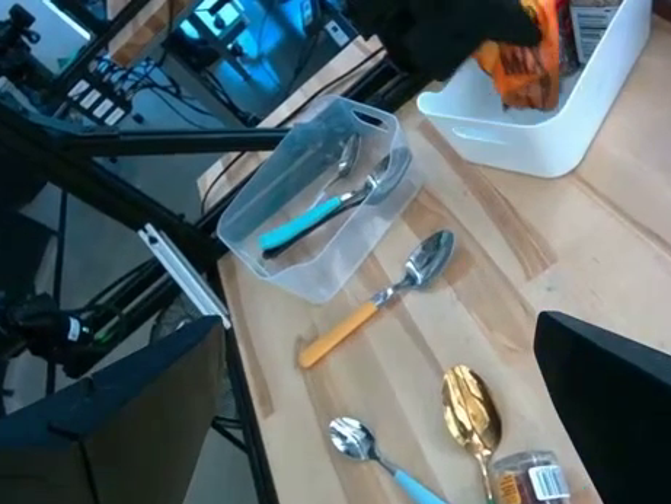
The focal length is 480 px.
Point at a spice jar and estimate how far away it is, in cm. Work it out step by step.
Position in the image: (531, 487)
Endpoints: (496, 497), (565, 483)
Apparent size = √((565 - 496)² + (497 - 483)²) = 70 px
Physical size ≈ 4.2 cm
Distance from the camera = focal length · physical size / apparent size = 480 · 4.2 / 70 = 28.8 cm
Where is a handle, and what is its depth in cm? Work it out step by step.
Position in the image: (315, 351)
Endpoints: (299, 364), (374, 304)
Apparent size = √((374 - 299)² + (364 - 304)²) = 96 px
Physical size ≈ 9.5 cm
Distance from the camera = focal length · physical size / apparent size = 480 · 9.5 / 96 = 47.5 cm
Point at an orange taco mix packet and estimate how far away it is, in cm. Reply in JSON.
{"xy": [521, 67], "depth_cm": 36.4}
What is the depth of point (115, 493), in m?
0.065
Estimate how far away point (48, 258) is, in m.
2.947
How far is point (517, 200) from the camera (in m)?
0.422
